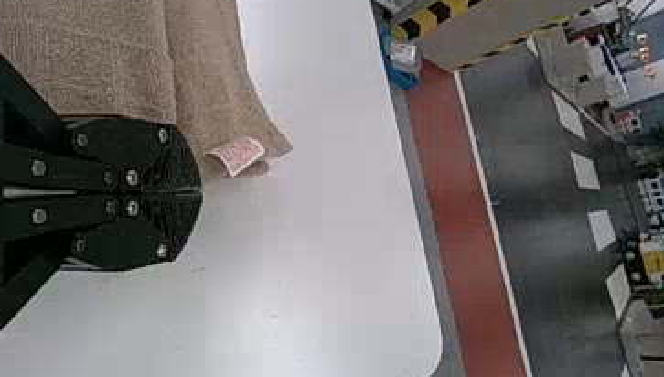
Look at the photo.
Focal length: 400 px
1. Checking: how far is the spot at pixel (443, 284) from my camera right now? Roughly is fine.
around 2.1 m
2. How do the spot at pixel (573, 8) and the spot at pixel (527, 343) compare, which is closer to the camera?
the spot at pixel (573, 8)
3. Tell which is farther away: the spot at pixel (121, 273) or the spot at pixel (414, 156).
the spot at pixel (414, 156)
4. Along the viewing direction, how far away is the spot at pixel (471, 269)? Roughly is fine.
around 2.4 m
